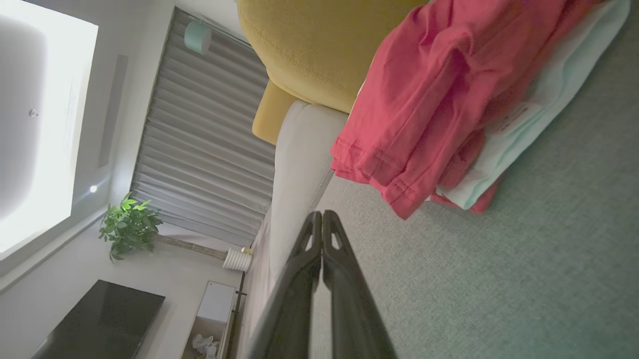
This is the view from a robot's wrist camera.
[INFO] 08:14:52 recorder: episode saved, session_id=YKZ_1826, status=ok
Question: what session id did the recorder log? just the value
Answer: YKZ_1826

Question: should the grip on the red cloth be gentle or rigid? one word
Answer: gentle

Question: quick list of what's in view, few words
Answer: gripper, clothes, sofa, yellow cushions, plant, TV, blinds

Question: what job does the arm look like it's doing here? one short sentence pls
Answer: It seems to be handling clothes on a sofa.

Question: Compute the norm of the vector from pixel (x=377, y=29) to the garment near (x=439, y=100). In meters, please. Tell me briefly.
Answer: The estimated distance from the garment near (x=439, y=100) to pixel (x=377, y=29) is 0.44 metres.

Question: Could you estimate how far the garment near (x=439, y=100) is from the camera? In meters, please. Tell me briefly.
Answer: The garment near (x=439, y=100) sits 0.13 metres from the camera.

